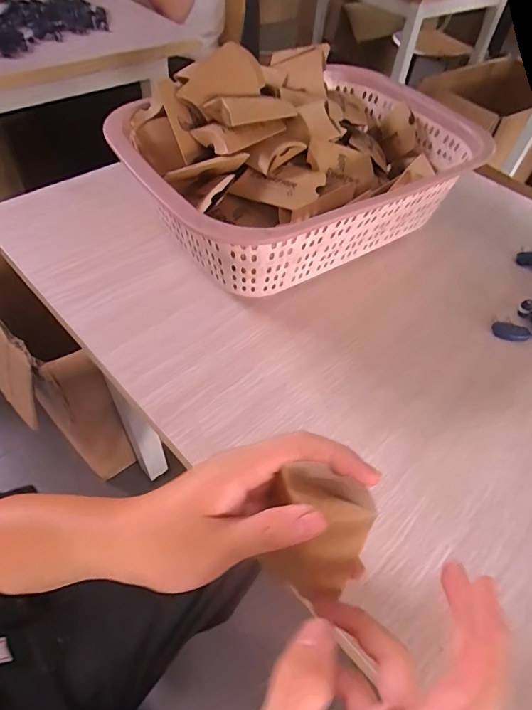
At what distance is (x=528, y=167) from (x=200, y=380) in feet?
6.477

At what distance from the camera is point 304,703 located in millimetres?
160

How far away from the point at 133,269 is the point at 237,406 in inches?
8.04

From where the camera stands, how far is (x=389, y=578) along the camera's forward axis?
28.5cm

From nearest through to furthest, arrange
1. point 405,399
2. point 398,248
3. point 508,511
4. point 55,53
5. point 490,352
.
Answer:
point 508,511
point 405,399
point 490,352
point 398,248
point 55,53

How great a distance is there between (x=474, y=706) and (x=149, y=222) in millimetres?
500

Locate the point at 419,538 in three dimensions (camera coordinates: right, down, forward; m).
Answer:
(0.109, 0.130, 0.301)

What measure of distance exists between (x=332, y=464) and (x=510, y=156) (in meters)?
1.572

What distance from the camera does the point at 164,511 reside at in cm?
22.6

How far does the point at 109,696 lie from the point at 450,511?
0.368 meters

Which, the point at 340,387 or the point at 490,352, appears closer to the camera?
the point at 340,387

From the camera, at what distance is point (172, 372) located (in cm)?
37.4

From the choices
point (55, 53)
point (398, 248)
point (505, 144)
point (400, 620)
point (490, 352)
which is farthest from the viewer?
point (505, 144)

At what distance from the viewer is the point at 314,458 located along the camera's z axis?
0.224 meters

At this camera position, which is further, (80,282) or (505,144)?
(505,144)

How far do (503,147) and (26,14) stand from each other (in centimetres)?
142.4

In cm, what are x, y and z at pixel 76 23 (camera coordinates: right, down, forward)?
(-42.3, -74.0, 94.6)

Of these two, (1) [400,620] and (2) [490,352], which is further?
(2) [490,352]

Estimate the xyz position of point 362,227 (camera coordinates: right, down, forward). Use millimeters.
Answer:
(95, -126, 417)

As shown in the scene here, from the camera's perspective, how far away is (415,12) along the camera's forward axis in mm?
1352

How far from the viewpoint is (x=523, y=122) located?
1375mm

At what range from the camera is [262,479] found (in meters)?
0.226

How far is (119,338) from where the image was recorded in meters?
0.393
